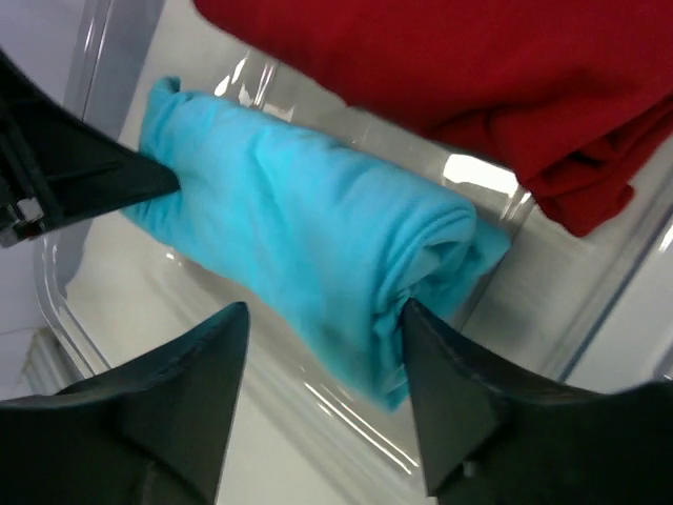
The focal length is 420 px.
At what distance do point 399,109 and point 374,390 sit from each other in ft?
0.367

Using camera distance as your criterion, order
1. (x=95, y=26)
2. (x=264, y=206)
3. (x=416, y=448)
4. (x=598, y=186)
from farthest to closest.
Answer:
(x=95, y=26)
(x=416, y=448)
(x=264, y=206)
(x=598, y=186)

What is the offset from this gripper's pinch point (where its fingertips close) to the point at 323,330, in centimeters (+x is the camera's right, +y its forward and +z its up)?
(-0.1, 2.1, -1.1)

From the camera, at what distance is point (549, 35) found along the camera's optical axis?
122 mm

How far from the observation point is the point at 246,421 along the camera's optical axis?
290mm

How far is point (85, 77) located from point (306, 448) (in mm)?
358

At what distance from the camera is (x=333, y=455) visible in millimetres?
248

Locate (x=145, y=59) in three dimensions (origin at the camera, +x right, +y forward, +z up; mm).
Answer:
(-169, 361, 172)

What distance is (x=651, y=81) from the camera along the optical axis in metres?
0.108

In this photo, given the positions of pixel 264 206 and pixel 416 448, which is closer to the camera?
pixel 264 206

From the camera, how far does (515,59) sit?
0.129m

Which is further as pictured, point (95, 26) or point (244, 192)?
point (95, 26)

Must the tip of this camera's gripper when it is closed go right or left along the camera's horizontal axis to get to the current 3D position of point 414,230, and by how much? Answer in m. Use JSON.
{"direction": "right", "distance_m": 0.032}

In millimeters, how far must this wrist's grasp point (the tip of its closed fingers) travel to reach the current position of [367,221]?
36

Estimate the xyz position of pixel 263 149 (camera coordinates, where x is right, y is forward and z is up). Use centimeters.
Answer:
(-3.6, 19.8, 5.0)

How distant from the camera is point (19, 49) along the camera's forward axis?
0.327m

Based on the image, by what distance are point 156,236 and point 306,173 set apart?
0.439 ft

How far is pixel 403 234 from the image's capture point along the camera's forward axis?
0.477 feet

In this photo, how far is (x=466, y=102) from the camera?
0.472 ft

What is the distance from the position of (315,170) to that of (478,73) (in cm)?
7.3

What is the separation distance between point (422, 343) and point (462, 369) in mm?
28

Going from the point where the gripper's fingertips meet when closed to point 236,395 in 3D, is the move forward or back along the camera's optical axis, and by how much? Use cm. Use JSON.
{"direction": "back", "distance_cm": 2.1}

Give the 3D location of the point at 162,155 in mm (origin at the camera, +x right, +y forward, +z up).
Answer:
(-106, 248, 60)

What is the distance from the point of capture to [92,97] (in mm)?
370

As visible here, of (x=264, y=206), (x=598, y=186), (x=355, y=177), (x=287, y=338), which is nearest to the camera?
(x=598, y=186)

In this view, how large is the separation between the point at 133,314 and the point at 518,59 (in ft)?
1.185

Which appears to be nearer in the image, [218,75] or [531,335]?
[531,335]
